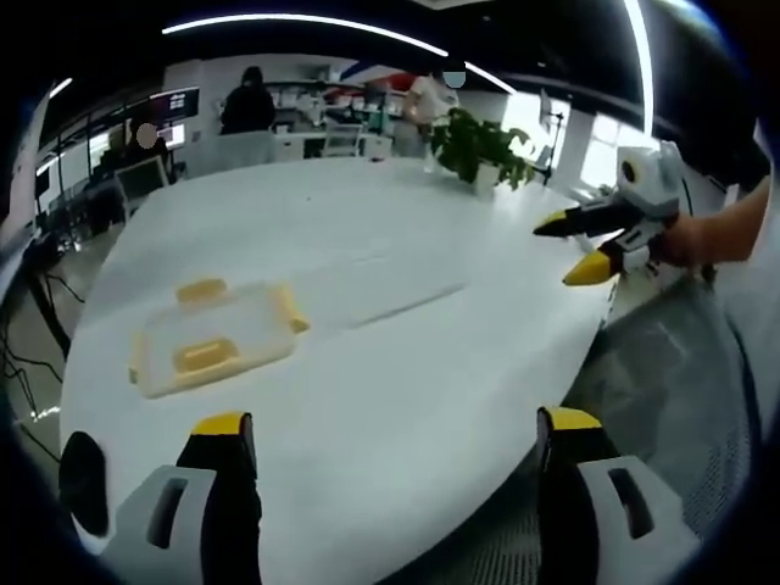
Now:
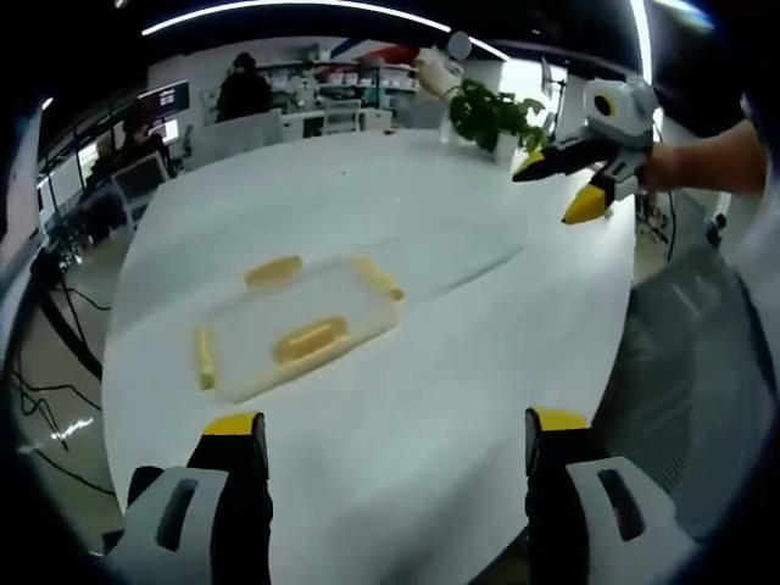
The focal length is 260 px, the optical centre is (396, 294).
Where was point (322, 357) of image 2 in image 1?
[215, 373]
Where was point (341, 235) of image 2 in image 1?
[278, 261]
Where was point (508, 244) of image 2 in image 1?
[451, 279]
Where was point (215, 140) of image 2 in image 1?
[214, 152]
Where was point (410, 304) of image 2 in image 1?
[313, 335]
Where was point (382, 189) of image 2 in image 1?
[338, 217]
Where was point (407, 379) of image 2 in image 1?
[282, 409]
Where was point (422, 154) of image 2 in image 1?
[399, 183]
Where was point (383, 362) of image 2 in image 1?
[266, 388]
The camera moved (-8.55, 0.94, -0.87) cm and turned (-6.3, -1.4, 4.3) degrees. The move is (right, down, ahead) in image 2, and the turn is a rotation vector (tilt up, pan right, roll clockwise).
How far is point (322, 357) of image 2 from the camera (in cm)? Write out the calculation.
Match in image 1: (215, 373)
Lens distortion: too large to triangulate
Depth by eye ≈ 19.0 cm
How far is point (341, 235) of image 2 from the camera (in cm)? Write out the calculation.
Match in image 1: (278, 261)
Lens distortion: too large to triangulate
Depth by eye ≈ 33.4 cm
